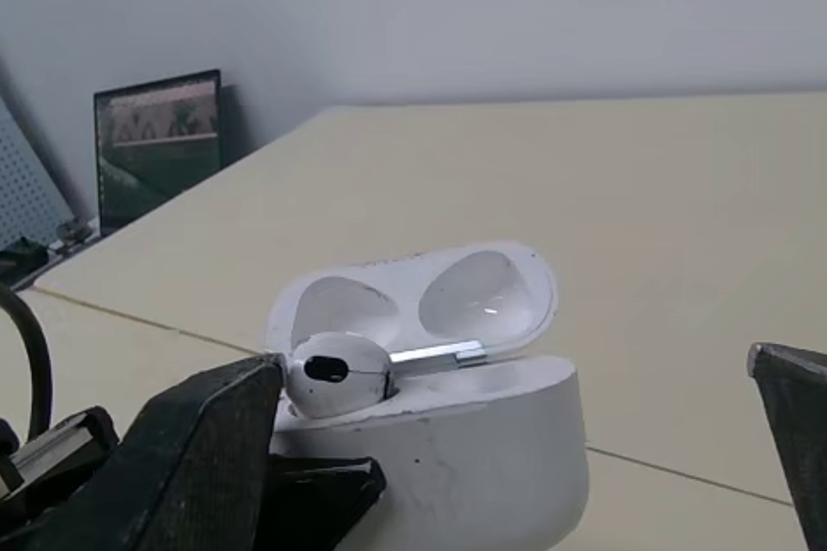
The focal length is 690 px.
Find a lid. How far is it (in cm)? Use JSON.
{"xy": [489, 293], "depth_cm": 11.6}
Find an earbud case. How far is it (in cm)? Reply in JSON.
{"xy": [478, 446], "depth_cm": 10.5}
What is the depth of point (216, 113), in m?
0.943
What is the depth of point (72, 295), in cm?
57.6
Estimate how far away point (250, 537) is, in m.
0.086
